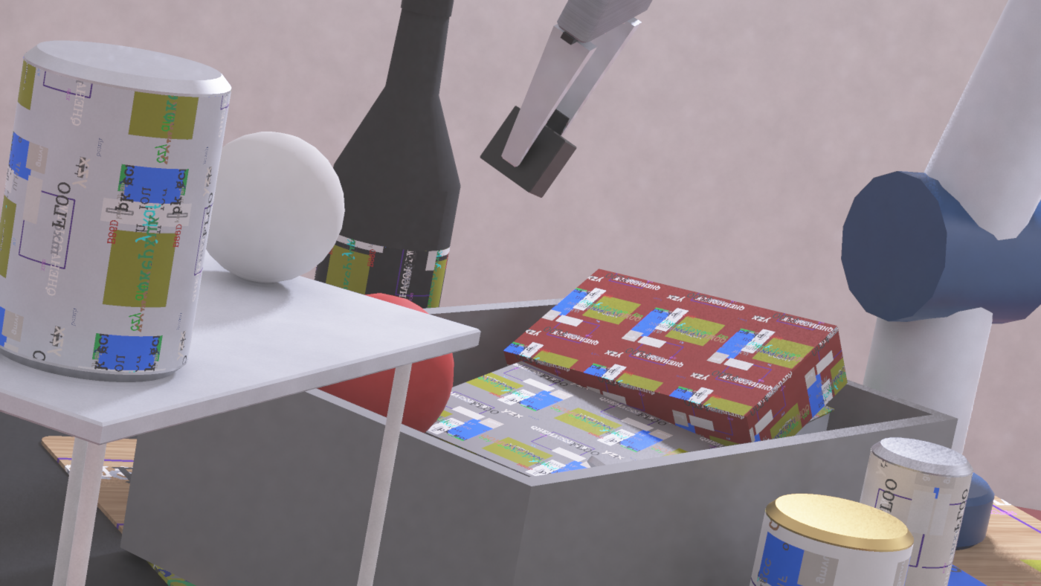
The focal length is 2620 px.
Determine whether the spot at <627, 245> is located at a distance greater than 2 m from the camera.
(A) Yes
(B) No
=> A
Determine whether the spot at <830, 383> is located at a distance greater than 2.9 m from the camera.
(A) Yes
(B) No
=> B
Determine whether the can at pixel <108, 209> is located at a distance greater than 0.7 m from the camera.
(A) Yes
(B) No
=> A
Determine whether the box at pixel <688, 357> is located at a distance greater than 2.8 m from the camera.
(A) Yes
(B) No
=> B
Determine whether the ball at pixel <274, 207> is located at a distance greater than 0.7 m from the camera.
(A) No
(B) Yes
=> B
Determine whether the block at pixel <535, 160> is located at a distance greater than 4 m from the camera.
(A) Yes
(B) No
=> B
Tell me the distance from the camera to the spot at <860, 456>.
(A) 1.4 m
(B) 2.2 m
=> A
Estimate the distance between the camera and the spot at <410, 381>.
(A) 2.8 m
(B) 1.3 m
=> B
